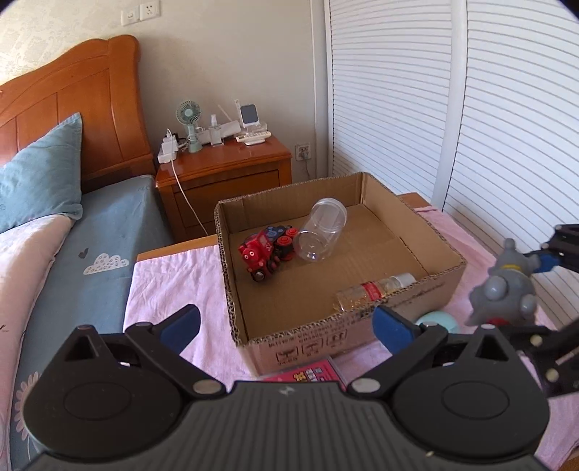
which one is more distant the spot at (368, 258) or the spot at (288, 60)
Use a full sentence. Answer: Of the spot at (368, 258) and the spot at (288, 60), the one sitting further away is the spot at (288, 60).
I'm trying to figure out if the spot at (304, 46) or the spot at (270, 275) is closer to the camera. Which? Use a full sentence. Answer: The spot at (304, 46) and the spot at (270, 275) differ in depth, and the closer of them is the spot at (270, 275).
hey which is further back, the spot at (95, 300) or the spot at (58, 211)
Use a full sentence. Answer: Of the pair the spot at (95, 300) and the spot at (58, 211), the one farther out is the spot at (58, 211).
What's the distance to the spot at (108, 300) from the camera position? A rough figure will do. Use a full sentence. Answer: The spot at (108, 300) lies at roughly 451 mm from the camera.
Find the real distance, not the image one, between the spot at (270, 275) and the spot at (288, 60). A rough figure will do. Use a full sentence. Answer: The distance separating the spot at (270, 275) and the spot at (288, 60) is roughly 1122 mm.
